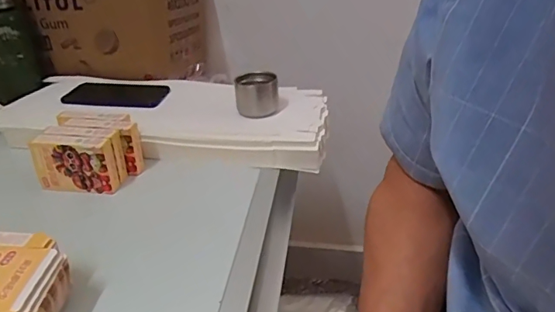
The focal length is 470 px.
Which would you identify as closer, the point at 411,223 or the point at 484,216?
the point at 484,216

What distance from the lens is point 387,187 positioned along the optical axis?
430 millimetres

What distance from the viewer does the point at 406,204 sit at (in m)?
0.410

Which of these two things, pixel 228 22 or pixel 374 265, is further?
pixel 228 22

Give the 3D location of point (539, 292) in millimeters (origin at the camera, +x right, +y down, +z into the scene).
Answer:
(131, 68, 232)

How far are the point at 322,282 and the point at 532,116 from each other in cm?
129.0

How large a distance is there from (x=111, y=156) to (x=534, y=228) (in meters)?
0.472

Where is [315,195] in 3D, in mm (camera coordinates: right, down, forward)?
(115, 117, 1390)

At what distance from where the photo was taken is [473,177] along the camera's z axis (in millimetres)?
258

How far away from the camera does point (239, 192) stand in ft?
2.103

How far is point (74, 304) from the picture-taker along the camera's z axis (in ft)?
1.324

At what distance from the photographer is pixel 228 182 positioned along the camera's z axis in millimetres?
636

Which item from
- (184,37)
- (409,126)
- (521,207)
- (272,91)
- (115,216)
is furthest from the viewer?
(184,37)

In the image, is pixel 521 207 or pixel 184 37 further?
pixel 184 37

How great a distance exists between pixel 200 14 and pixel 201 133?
1.803 ft

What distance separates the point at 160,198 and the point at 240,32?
0.639 meters

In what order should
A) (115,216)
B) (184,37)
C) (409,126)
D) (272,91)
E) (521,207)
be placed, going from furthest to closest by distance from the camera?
1. (184,37)
2. (272,91)
3. (115,216)
4. (409,126)
5. (521,207)

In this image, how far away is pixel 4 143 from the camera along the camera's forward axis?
2.347 feet

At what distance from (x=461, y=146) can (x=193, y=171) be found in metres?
0.428

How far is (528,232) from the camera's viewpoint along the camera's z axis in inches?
9.41

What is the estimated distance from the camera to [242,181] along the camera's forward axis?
63.5 cm

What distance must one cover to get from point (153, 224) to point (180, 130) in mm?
140

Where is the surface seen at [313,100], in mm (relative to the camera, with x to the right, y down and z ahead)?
(58, -89, 750)
